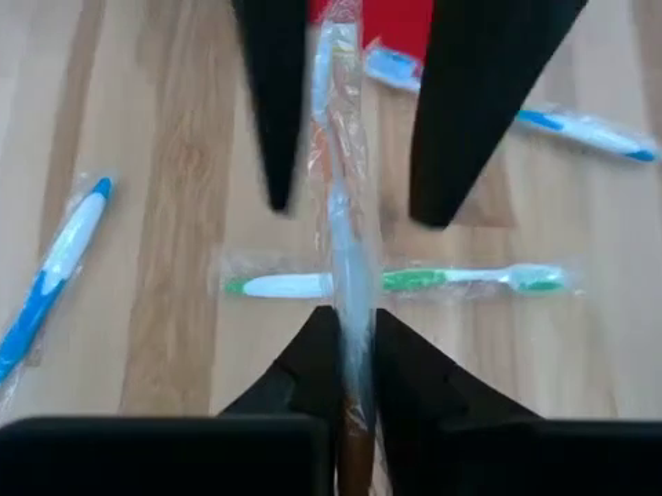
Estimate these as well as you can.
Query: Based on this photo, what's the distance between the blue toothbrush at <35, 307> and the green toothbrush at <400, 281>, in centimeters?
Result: approx. 19.7cm
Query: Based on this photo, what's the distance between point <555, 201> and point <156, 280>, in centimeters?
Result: approx. 23.5cm
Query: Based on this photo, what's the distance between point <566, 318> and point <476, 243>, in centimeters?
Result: approx. 6.4cm
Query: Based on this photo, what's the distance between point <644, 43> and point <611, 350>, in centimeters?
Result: approx. 20.6cm
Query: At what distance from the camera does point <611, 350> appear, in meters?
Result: approx. 0.251m
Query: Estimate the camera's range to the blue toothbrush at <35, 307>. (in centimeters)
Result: approx. 22.9cm
